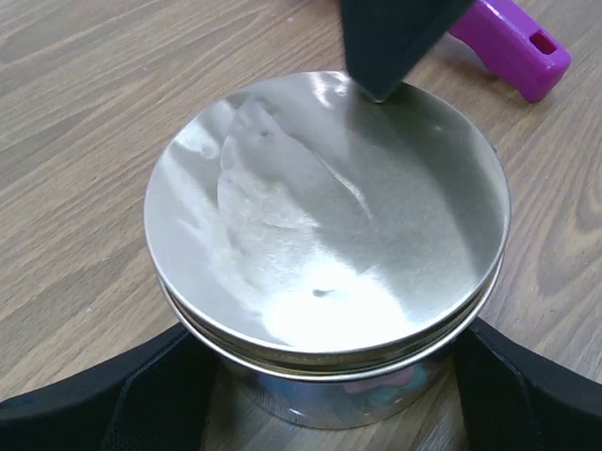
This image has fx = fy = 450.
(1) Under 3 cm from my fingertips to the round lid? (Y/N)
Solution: N.
